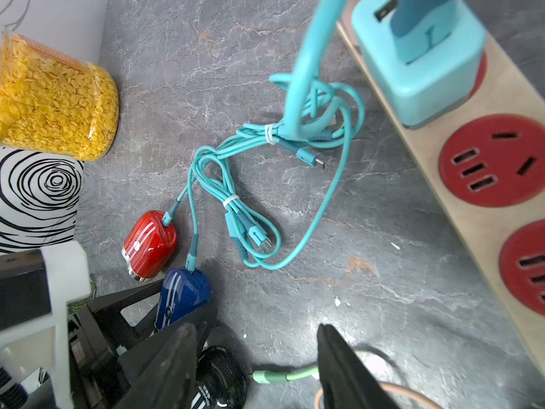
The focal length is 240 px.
> how far to the teal charger at (426, 84) from gripper tips in each direction
Answer in inches. Return JSON. Positive means right and up and forward.
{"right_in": 2.1, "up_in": 3.3, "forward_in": 0.9}
